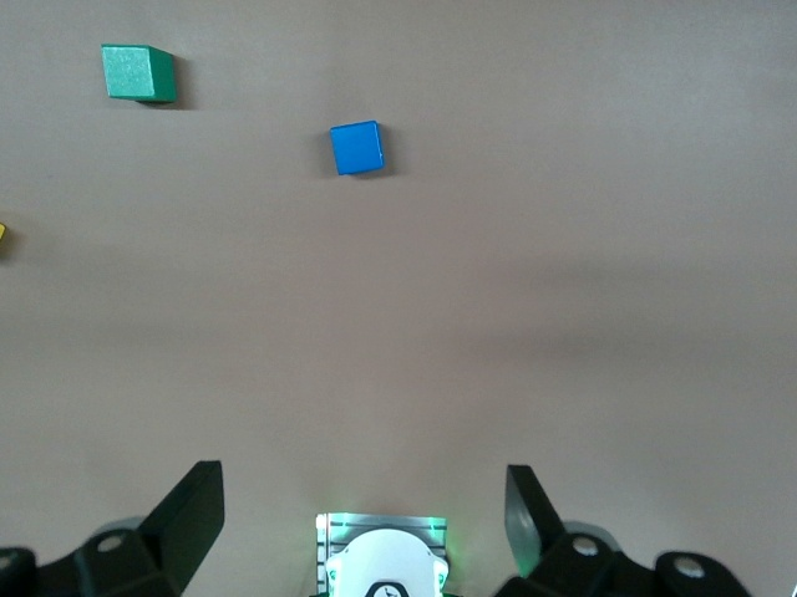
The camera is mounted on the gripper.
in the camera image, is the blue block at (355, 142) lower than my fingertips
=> no
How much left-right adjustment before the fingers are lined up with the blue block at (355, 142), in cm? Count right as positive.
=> -3.4
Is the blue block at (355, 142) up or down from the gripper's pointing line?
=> up
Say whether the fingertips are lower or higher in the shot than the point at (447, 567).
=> higher
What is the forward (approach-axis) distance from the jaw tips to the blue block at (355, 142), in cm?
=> 37.0
